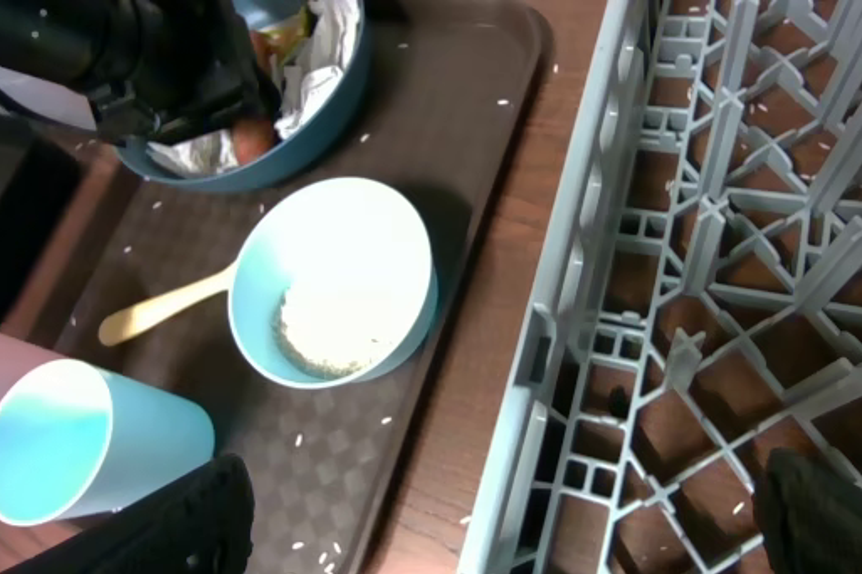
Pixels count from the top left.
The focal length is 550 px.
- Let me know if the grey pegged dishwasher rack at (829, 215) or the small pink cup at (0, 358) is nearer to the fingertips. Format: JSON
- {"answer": "grey pegged dishwasher rack"}
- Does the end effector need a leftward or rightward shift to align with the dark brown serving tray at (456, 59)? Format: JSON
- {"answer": "left"}
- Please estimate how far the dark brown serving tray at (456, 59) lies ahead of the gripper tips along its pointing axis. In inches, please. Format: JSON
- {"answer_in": 14}
